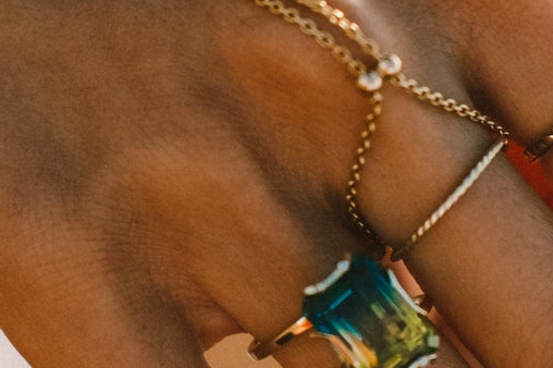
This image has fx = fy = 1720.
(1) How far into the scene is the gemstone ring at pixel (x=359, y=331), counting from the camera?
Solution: Approximately 211 millimeters.
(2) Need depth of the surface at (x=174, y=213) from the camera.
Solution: The depth is 216 millimeters.
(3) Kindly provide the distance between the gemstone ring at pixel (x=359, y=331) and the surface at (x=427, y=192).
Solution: Best guess: 19 millimeters.
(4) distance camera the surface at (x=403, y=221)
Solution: Close to 215 millimeters.
